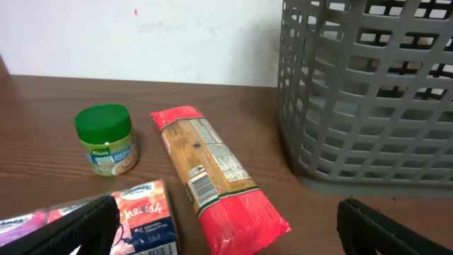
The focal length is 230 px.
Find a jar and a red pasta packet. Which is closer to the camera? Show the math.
Jar: at (102, 120), depth ≈ 29.0 cm
Red pasta packet: at (243, 222), depth ≈ 23.9 cm
Compare the depths: 23.9 < 29.0
Closer: red pasta packet
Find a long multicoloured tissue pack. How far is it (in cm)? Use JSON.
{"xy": [146, 234], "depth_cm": 20.1}
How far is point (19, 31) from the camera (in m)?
0.547
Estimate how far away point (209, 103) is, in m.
0.522
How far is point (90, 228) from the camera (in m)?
0.078
